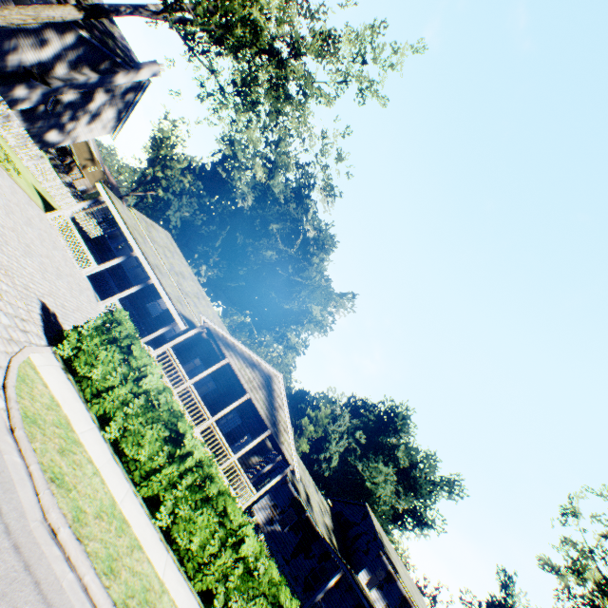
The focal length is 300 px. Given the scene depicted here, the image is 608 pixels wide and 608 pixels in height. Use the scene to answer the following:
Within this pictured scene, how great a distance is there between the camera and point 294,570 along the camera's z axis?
2384 cm

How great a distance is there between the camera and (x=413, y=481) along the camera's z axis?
158 ft

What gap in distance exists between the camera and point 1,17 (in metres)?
12.7

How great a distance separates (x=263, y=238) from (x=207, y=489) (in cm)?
4208

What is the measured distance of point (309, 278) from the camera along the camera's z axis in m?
51.7

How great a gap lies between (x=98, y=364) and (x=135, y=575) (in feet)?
15.1

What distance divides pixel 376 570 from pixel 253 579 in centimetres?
2516

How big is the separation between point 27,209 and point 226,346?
1148 centimetres

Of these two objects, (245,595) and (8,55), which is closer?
(245,595)

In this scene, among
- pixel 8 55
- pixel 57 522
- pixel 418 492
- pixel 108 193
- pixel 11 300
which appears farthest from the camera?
pixel 418 492

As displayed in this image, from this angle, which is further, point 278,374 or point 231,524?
point 278,374

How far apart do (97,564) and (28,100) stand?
3103 cm

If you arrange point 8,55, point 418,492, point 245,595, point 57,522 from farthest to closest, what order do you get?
point 418,492 > point 8,55 > point 245,595 > point 57,522

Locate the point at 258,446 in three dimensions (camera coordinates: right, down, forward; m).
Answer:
(-3.36, 10.66, 22.66)

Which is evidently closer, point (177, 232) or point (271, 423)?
point (271, 423)

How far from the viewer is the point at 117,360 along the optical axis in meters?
7.97

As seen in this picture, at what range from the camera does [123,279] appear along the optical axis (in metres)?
21.1

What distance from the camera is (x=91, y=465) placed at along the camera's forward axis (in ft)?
20.0

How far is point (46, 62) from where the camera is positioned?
21328 mm

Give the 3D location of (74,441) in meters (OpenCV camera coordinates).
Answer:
(-4.51, 2.70, 5.98)

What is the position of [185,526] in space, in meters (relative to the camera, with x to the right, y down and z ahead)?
(-2.94, 5.53, 7.55)

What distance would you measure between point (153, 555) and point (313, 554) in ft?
77.9

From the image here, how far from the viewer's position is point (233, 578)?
7684 mm
